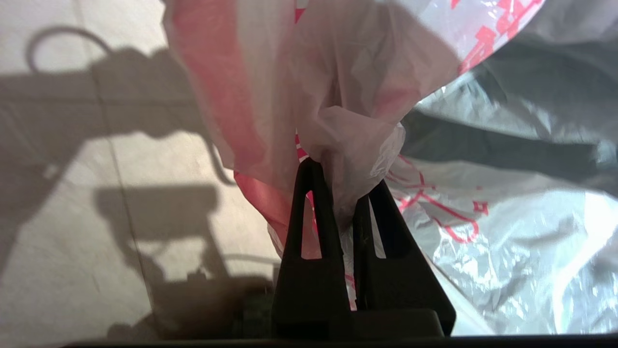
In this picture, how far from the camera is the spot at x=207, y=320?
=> Looking through the camera, the spot at x=207, y=320 is about 53.3cm away.
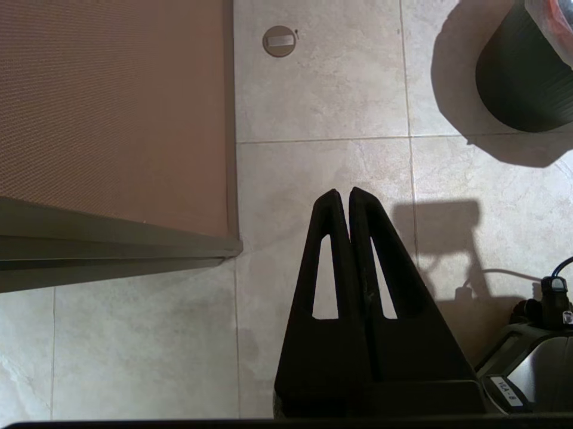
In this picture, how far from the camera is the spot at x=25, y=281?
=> Looking through the camera, the spot at x=25, y=281 is about 21.4cm away.
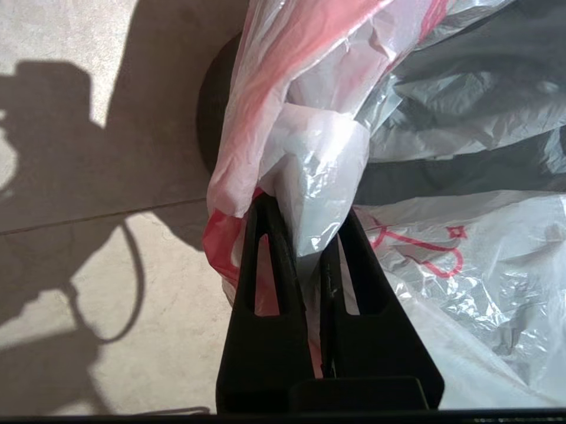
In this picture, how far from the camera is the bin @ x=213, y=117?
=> Looking through the camera, the bin @ x=213, y=117 is about 38.8cm away.
